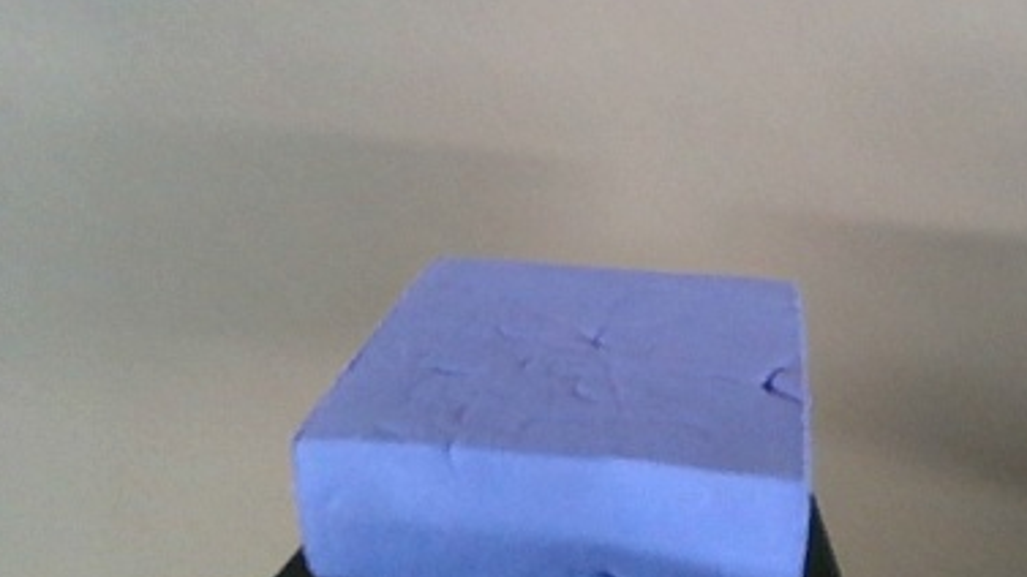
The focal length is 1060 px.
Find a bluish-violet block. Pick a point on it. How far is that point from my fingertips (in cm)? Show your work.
Where the fingertips would meet: pixel (577, 571), depth ≈ 16.4 cm
Bluish-violet block: pixel (554, 472), depth ≈ 11.6 cm
Ahead = object depth - fingertip depth = 11.6 - 16.4 = -4.8 cm
Right of the fingertips ≈ 0.1 cm
Down from the fingertips ≈ -2.9 cm
Total distance = √(ahead² + right² + down²) = √((-4.8)² + 0.1² + (-2.9)²) = 5.6 cm
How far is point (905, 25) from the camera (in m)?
0.276
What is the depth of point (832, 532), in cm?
32.0
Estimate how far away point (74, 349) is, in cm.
34.3
